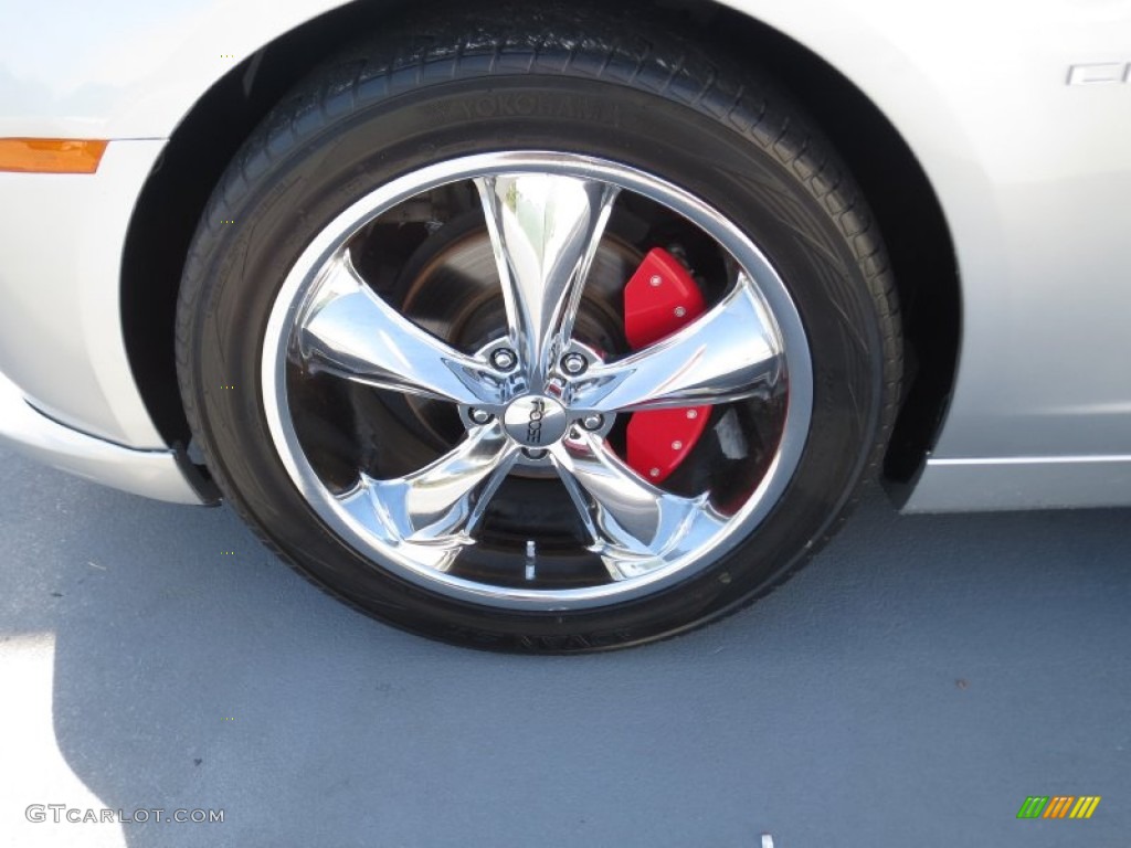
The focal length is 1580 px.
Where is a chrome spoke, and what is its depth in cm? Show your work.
Location: (543, 254)
Edge pixels: (538, 385), (548, 176)
Size in the image = √((548 - 538)² + (385 - 176)²) = 209 px
Physical size ≈ 21.7 cm
Depth = focal length × physical size / size in the image = 1580 × 21.7 / 209 = 164.0 cm
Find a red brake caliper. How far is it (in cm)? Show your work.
Location: (647, 327)
Edge pixels: (661, 247), (661, 480)
Size in the image = 480 - 247 = 233 px
Physical size ≈ 25.8 cm
Depth = focal length × physical size / size in the image = 1580 × 25.8 / 233 = 175.0 cm
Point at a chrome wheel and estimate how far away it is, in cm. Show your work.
Location: (528, 382)
Edge pixels: (266, 341), (804, 427)
Size in the image = √((804 - 266)² + (427 - 341)²) = 545 px
Physical size ≈ 59.9 cm
Depth = focal length × physical size / size in the image = 1580 × 59.9 / 545 = 173.7 cm
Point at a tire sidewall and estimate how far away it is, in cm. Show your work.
Location: (528, 126)
Edge pixels: (194, 284), (879, 363)
Size in the image = √((879 - 194)² + (363 - 284)²) = 690 px
Physical size ≈ 69.6 cm
Depth = focal length × physical size / size in the image = 1580 × 69.6 / 690 = 159.4 cm
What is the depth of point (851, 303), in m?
1.60
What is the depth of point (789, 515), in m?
1.73
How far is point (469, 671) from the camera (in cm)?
185.4
